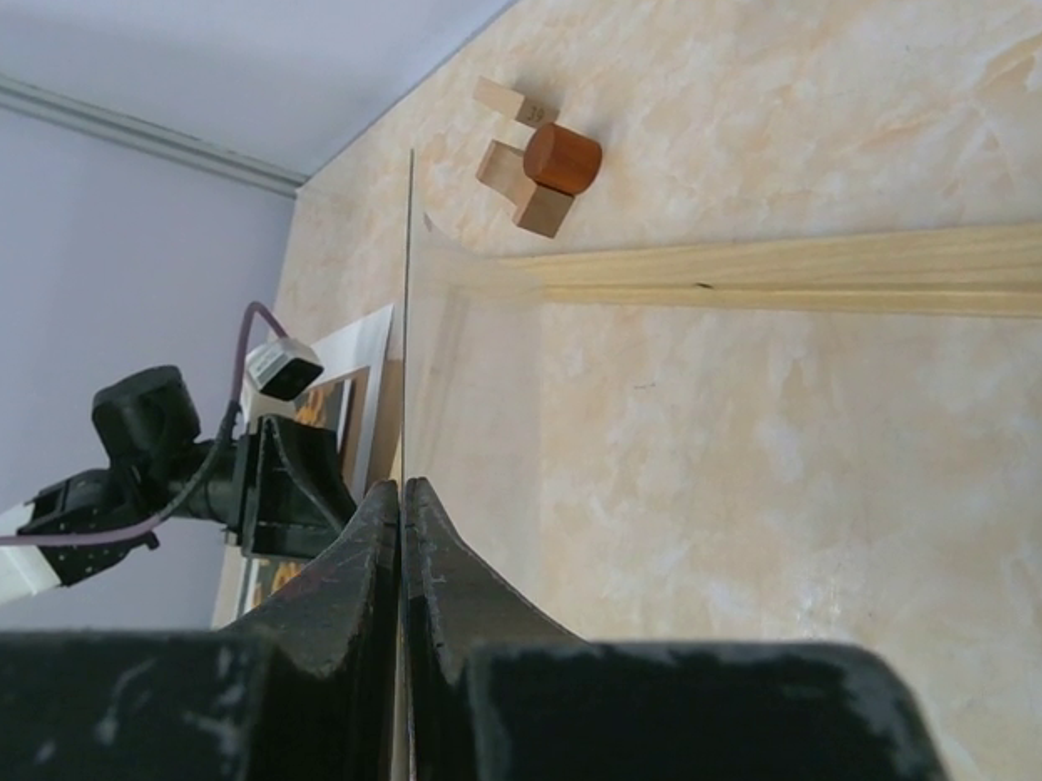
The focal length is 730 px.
From the image, the width of the small red-brown cylinder is estimated at 0.038 m.
